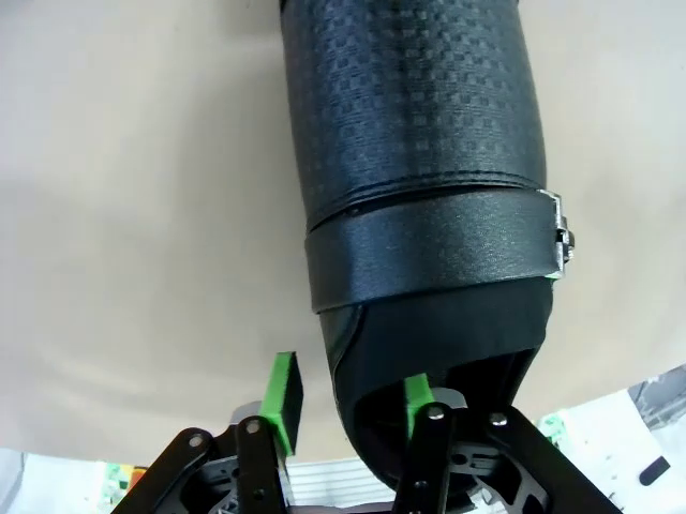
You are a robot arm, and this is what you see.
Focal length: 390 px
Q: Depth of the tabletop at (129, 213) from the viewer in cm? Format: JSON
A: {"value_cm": 15.6}
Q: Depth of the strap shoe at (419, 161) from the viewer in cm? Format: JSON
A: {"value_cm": 9.0}
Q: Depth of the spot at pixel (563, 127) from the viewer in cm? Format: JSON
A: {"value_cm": 16.5}
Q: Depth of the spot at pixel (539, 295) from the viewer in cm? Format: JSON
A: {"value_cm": 9.6}
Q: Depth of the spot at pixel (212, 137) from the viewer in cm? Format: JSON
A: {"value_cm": 14.6}
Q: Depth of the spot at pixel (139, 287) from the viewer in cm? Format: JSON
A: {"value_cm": 17.7}
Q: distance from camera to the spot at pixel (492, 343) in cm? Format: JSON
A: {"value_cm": 9.1}
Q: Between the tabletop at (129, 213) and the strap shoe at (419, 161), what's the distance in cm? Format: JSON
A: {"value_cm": 13.3}
